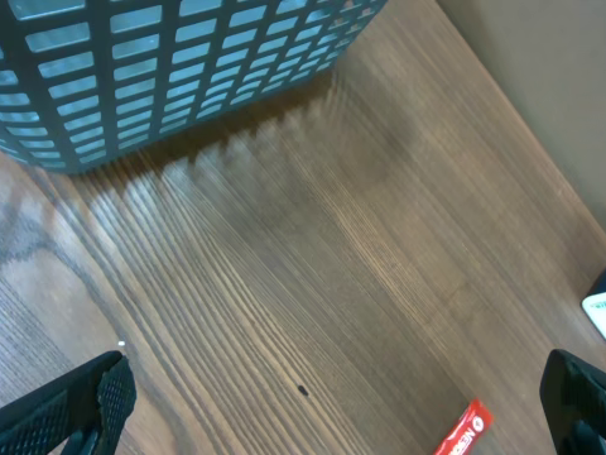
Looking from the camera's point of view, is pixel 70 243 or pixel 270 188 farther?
pixel 270 188

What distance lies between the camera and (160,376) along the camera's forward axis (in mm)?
360

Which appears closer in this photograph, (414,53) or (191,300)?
(191,300)

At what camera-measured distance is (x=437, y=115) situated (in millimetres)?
551

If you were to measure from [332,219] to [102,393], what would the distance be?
377 millimetres

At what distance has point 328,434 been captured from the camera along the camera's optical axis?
1.280ft

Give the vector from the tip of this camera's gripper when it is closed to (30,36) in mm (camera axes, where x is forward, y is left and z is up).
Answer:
(88, 122, 115)

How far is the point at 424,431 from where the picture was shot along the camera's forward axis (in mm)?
421

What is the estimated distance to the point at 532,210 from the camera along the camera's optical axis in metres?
0.564

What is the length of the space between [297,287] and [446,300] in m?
0.186

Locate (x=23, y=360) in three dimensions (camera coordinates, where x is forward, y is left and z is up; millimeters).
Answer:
(334, 216, -103)

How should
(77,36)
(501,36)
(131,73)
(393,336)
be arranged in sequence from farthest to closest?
(501,36) > (393,336) > (131,73) > (77,36)

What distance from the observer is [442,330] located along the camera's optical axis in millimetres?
462

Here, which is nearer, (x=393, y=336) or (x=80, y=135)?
(x=80, y=135)

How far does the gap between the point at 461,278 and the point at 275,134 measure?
0.281m

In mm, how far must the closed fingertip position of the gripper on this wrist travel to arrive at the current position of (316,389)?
328

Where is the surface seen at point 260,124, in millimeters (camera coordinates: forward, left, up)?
(457, 46, 113)

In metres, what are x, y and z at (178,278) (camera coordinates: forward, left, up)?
(0.386, 0.113, -0.047)

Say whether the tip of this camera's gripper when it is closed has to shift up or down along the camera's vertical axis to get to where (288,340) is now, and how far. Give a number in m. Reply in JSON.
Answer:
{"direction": "down", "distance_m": 0.076}

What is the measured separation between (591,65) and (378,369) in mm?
493

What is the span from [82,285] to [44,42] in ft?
0.743

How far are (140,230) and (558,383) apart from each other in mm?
366

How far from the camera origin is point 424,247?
1.591 ft

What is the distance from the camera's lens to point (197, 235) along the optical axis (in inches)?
15.83

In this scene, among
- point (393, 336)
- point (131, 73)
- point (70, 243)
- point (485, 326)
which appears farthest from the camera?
point (485, 326)

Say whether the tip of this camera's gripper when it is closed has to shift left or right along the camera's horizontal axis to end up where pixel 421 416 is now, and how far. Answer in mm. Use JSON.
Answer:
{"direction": "right", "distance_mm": 119}

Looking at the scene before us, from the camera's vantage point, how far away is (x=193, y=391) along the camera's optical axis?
0.365m
